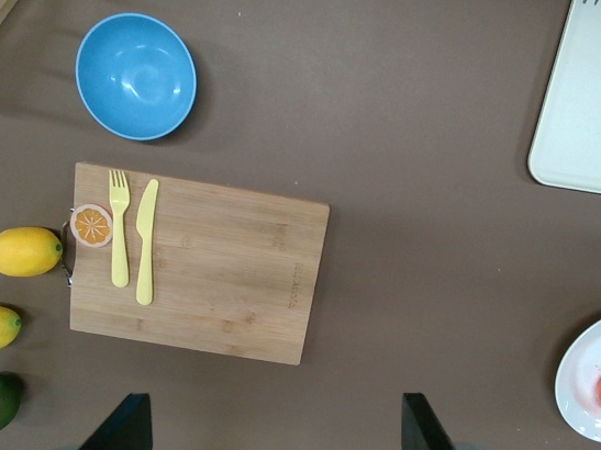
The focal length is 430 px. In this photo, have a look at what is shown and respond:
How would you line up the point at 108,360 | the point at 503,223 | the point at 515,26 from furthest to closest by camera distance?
the point at 108,360 > the point at 503,223 > the point at 515,26

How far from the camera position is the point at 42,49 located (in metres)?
0.53

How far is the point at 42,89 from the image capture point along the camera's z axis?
537 mm

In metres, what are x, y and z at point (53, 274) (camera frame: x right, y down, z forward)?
(-0.344, 0.070, 0.590)

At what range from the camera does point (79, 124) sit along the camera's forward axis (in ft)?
1.79

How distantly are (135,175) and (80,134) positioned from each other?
8.8 centimetres

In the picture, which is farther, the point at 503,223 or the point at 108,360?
the point at 108,360

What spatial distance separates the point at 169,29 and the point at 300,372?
479mm

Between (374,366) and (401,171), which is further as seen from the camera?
(374,366)

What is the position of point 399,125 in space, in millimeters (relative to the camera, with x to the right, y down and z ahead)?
(126, -126, 546)

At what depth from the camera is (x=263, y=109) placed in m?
0.54

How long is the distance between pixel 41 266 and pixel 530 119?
0.65 metres

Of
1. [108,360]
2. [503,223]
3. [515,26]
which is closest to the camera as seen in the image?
[515,26]

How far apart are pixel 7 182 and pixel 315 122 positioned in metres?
0.41

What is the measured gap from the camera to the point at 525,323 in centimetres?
60.6

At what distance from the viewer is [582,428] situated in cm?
62.3

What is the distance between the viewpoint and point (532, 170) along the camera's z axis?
55.2cm

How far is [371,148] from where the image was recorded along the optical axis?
0.55 metres

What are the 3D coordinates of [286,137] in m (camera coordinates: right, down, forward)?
(-0.018, -0.111, 0.550)

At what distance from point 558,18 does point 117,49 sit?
0.53m

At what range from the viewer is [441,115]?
1.783 ft

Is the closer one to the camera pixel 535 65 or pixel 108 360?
pixel 535 65

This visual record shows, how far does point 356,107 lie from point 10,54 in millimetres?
430
